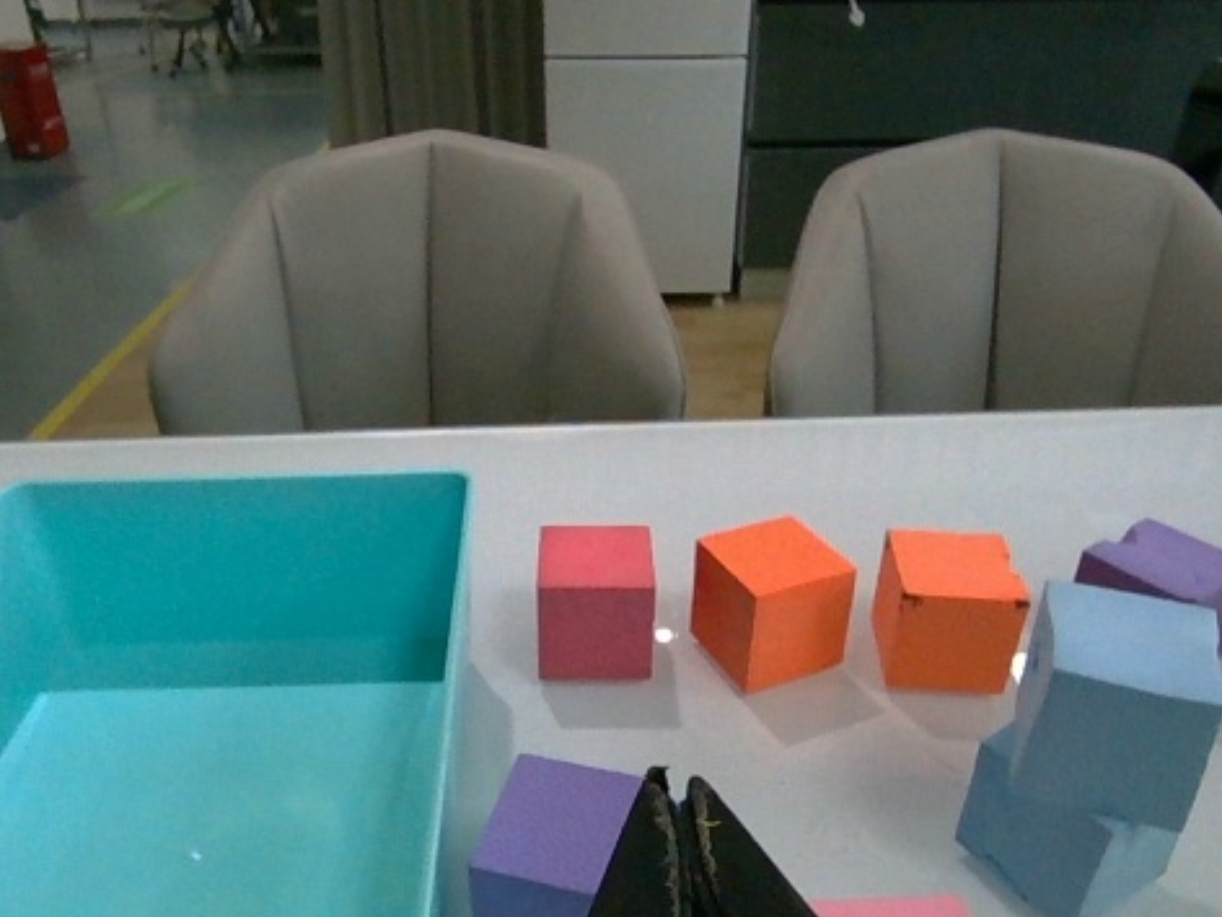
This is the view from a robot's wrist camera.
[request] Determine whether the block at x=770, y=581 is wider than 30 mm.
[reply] yes
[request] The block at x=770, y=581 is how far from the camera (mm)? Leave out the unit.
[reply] 501
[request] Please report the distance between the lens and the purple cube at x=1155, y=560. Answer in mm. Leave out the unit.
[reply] 515
